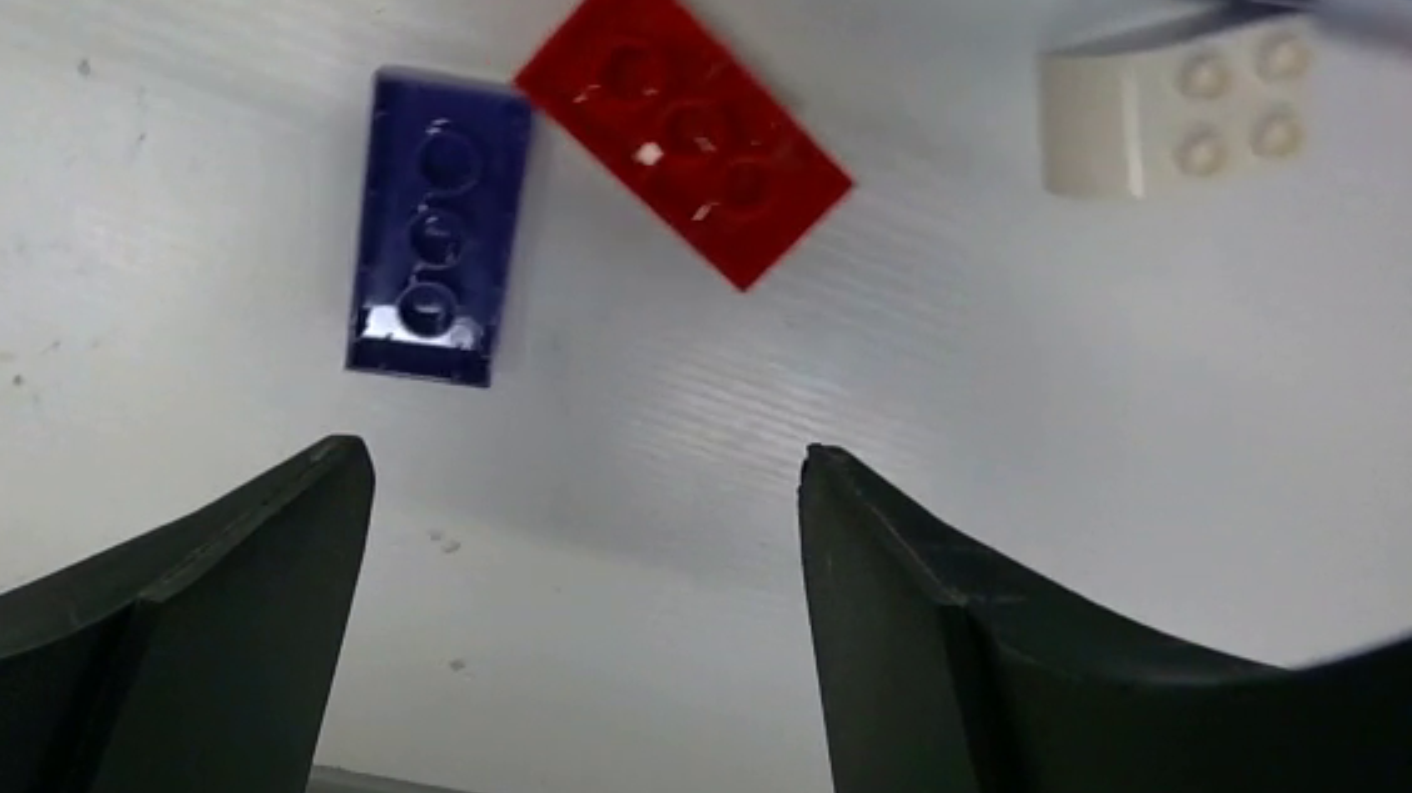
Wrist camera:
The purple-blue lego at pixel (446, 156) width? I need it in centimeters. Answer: 3.0 cm
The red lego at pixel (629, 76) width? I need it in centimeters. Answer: 3.1 cm
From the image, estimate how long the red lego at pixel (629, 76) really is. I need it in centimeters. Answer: 6.2 cm
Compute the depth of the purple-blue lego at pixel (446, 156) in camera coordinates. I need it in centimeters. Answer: 19.5 cm
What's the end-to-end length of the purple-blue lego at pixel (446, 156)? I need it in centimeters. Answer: 6.4 cm
